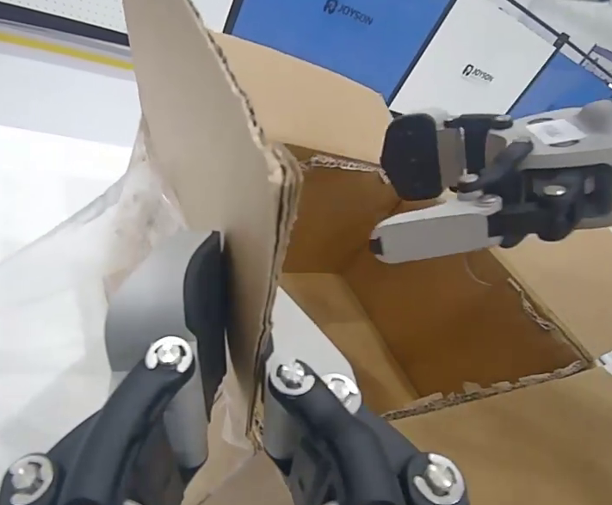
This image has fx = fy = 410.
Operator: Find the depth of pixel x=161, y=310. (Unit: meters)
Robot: 0.092 m
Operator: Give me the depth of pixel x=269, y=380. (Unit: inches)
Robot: 3.4 in
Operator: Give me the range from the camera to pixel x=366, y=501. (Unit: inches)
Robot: 2.6 in
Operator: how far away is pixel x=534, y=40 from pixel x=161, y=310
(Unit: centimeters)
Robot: 436.4 cm
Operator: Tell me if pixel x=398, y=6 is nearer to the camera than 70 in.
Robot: no
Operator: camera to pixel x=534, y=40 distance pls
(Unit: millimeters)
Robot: 3633 mm
